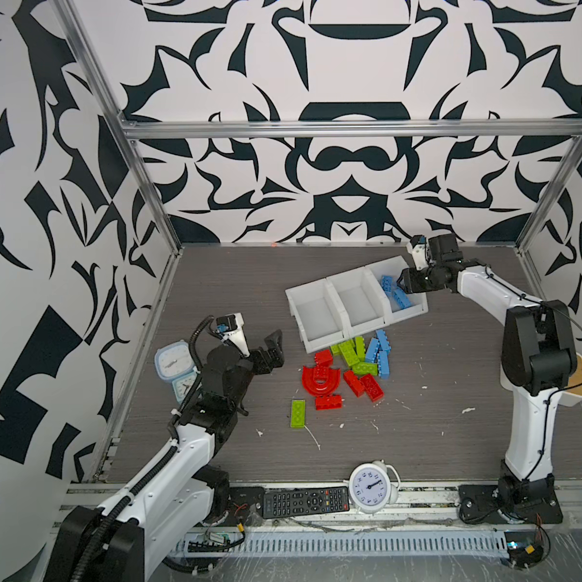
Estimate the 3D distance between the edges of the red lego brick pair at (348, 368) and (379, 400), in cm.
10.8
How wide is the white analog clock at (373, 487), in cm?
10.7
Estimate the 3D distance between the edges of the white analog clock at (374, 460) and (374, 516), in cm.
10.0
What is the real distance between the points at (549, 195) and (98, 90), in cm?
124.5
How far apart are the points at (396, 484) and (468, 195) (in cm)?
85.1
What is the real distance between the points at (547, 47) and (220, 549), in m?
1.276
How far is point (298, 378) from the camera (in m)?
0.941
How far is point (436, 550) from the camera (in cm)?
71.4
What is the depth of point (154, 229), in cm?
117.0
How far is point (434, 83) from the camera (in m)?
0.883
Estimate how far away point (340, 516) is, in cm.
74.6
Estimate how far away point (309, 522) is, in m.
0.743
